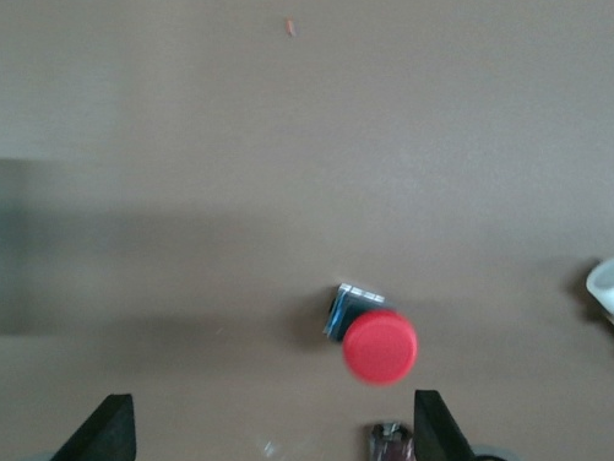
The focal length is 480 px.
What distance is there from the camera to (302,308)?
1.022 feet

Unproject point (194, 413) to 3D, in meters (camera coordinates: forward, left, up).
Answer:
(0.312, 0.074, -0.120)

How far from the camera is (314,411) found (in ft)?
1.044

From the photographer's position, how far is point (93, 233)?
0.297 meters

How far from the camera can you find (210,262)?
30.4cm

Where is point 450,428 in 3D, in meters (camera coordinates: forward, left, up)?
(0.125, -0.038, -0.052)

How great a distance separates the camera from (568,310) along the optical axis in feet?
1.069

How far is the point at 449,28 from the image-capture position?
0.994 feet

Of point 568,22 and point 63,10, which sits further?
point 568,22

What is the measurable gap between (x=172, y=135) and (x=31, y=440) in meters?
0.216

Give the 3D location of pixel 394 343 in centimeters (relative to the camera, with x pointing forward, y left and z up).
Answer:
(23.8, -4.3, -5.7)

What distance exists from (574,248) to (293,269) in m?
0.192

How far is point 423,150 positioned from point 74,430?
29.0cm

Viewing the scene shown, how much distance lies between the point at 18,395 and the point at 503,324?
32.0cm

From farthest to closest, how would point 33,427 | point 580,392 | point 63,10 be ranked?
point 580,392 > point 33,427 > point 63,10

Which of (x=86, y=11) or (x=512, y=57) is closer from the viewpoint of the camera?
(x=86, y=11)

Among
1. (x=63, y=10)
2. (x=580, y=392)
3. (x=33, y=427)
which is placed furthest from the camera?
(x=580, y=392)

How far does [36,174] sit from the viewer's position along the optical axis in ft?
0.953

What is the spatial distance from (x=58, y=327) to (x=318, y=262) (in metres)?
0.170

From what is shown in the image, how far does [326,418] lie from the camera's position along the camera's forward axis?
0.319 metres

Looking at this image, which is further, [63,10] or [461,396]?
[461,396]

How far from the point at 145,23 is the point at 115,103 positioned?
5.2 cm

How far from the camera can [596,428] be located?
1.100 ft
